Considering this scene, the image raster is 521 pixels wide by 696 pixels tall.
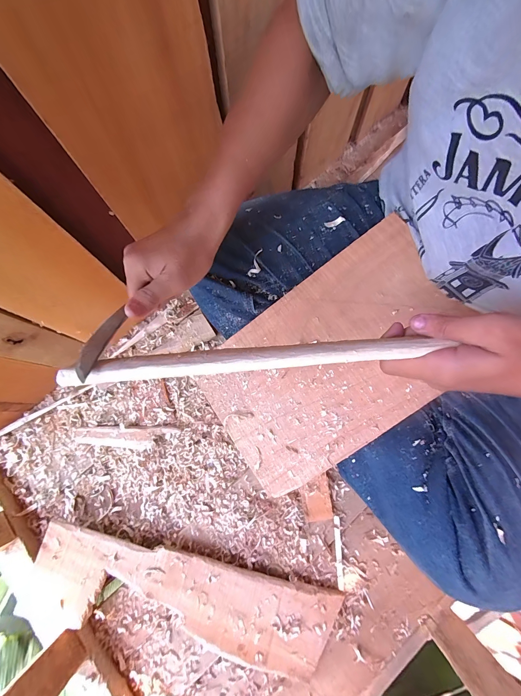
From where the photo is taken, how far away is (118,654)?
0.460m

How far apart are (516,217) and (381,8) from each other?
0.563 ft

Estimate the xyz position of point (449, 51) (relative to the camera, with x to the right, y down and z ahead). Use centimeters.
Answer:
(12.0, -18.8, 18.9)

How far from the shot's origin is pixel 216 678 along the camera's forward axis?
0.455 metres

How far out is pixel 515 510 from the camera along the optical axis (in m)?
0.274

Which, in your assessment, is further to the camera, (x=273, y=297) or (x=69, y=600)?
(x=69, y=600)

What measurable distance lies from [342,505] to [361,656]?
0.211 metres

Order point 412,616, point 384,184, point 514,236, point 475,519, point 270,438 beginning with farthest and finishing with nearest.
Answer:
point 412,616 > point 384,184 > point 270,438 > point 475,519 > point 514,236

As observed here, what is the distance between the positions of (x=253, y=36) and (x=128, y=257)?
0.265 meters

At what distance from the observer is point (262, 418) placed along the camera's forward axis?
367 millimetres

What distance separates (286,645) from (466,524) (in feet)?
1.194

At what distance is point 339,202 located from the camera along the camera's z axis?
1.355 feet

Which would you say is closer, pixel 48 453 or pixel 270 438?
pixel 270 438

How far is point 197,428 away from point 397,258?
0.410m

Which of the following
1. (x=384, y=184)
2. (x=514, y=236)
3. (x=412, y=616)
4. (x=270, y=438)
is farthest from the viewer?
(x=412, y=616)

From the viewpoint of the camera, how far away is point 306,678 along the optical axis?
0.439 m

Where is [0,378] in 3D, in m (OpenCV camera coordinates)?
(-0.369, 0.043, 0.424)

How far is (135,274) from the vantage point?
27.0cm

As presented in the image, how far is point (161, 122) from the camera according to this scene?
0.327 meters

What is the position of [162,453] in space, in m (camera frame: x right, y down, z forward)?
(-0.171, 0.184, 0.521)

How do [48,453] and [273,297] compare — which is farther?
[48,453]

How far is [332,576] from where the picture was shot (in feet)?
1.591

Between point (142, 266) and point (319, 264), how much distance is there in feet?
0.753
